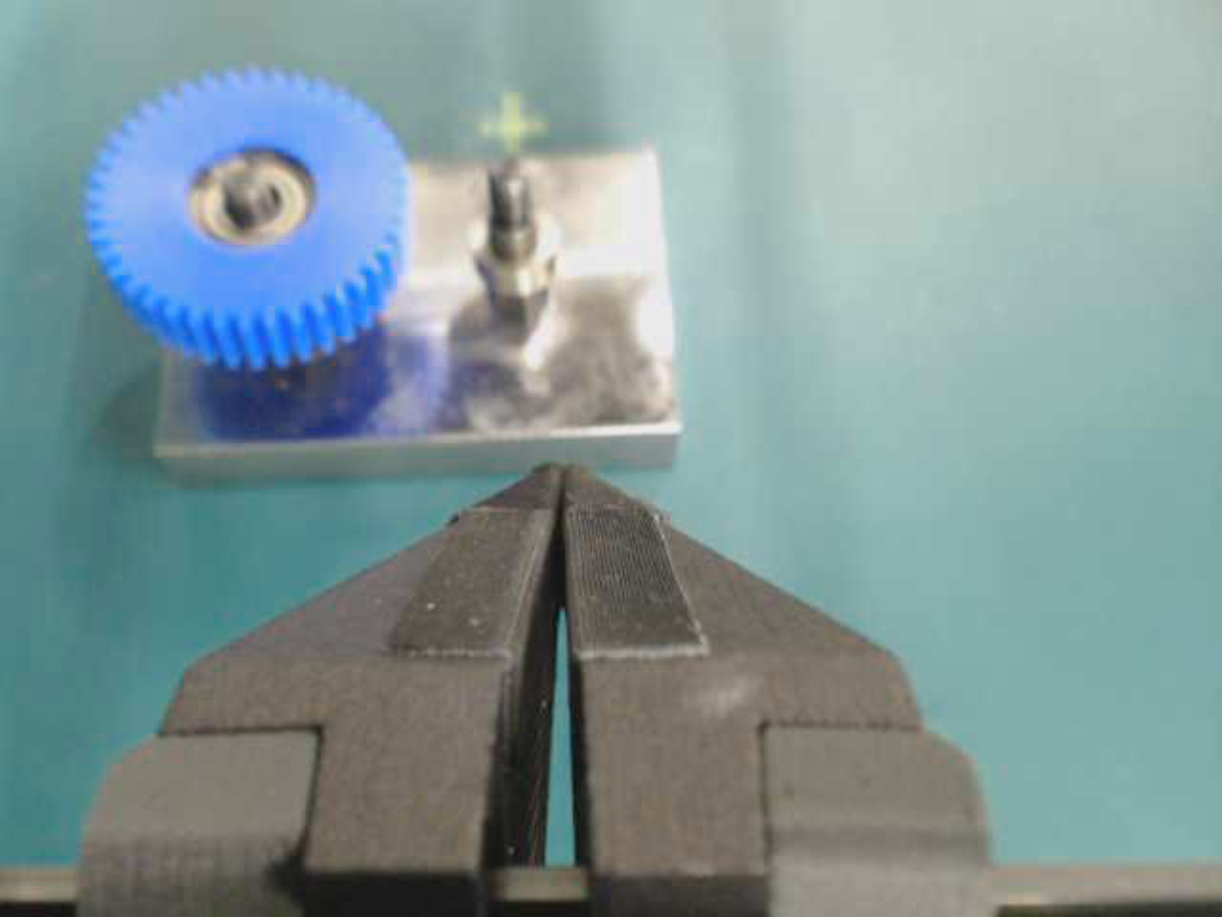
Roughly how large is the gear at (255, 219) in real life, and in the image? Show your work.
Actual span ≈ 8.3 cm
Edges: (86, 219), (403, 219)
Apparent span = 403 - 86 = 317 px
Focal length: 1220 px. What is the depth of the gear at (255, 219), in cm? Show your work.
Depth = focal length · actual span / apparent span = 1220 · 8.3 / 317 = 31.9 cm
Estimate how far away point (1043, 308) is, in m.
0.398
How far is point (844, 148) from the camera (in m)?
0.428
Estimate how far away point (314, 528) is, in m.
0.366
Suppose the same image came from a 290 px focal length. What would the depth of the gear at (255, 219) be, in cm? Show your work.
Depth = focal length · actual span / apparent span = 290 · 8.3 / 317 = 7.6 cm
